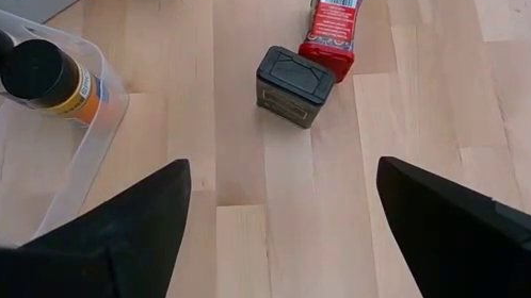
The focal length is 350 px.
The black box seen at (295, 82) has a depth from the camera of 27cm.
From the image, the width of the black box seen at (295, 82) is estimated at 6cm.
